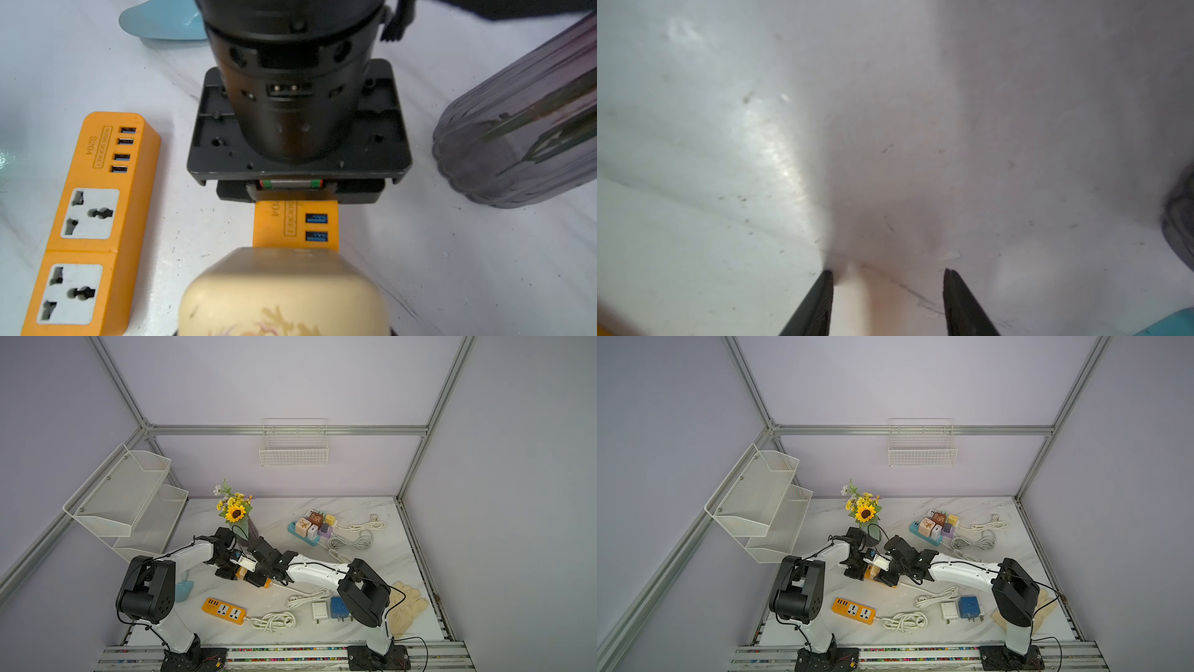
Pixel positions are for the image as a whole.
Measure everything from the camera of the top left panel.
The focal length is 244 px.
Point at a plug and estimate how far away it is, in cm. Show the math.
Pixel: (276, 283)
Endpoints: (178, 326), (388, 326)
Span in pixels = 388 - 178 = 210 px
Actual span ≈ 5.4 cm
Distance from the camera = focal length × actual span / span in pixels = 244 × 5.4 / 210 = 6.3 cm
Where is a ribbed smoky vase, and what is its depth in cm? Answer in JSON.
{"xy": [540, 121], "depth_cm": 15.4}
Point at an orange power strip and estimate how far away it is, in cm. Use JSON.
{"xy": [295, 226], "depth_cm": 13.5}
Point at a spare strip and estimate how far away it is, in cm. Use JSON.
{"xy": [88, 234], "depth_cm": 16.8}
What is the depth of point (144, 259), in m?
0.195
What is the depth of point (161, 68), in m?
0.249
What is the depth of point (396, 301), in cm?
19.4
